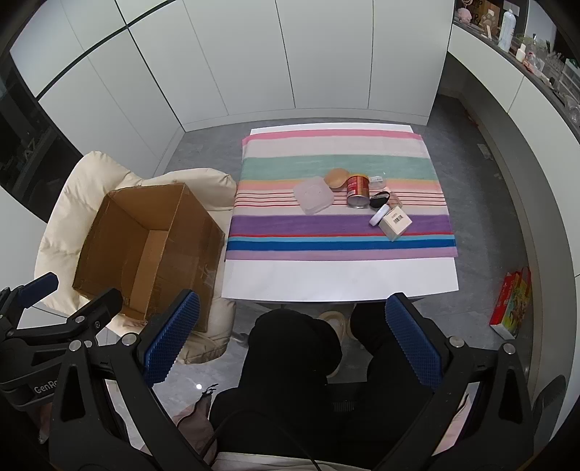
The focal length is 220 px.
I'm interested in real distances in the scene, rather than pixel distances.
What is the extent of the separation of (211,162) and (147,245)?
0.855 metres

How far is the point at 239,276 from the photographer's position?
484 mm

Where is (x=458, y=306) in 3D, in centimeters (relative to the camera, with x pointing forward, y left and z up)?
(74.7, -74.4, -34.6)

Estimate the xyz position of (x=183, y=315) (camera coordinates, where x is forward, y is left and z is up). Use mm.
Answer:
(94, 52, -42)

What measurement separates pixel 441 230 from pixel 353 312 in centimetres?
51.3

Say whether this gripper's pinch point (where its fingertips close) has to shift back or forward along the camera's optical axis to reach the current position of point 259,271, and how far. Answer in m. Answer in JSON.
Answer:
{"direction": "forward", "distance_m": 0.356}

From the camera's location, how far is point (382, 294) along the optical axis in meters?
0.427

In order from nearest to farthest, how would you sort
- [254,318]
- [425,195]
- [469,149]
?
[425,195] < [254,318] < [469,149]

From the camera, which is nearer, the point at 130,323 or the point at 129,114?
the point at 130,323

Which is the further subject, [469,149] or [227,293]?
[469,149]

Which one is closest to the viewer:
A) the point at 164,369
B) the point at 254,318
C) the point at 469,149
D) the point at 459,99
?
the point at 164,369

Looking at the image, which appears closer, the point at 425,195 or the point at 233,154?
the point at 425,195

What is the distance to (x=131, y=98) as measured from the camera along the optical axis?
90.8 centimetres

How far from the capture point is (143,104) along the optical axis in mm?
1021

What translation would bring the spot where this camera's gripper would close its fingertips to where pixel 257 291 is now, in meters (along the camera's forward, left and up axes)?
(0.338, 0.073, -0.098)

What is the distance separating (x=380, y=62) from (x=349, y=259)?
1.134 meters

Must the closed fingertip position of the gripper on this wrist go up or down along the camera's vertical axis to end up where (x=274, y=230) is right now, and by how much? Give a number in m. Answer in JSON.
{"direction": "up", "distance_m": 0.033}

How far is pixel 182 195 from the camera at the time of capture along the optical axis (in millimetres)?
386

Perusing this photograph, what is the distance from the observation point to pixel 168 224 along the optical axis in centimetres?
57.2

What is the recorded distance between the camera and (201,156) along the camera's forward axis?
1353 millimetres

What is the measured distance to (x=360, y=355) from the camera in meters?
0.764

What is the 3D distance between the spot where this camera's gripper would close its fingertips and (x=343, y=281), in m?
0.348

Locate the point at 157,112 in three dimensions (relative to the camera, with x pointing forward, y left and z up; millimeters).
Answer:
(1176, 913, 798)

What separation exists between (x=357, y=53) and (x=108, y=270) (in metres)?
1.428

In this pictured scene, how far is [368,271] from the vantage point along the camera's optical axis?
451mm

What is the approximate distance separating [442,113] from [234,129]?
5.199ft

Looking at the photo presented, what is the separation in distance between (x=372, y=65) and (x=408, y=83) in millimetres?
252
